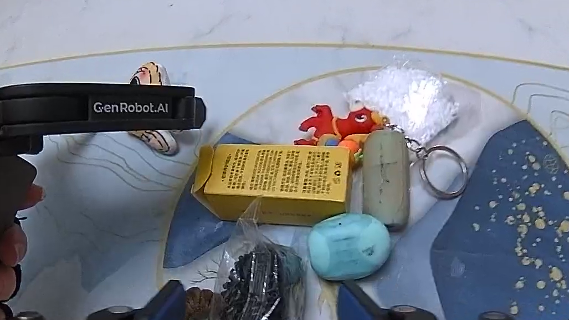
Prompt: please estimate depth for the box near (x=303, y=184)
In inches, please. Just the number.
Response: 7.7

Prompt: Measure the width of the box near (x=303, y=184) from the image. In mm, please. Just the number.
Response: 40

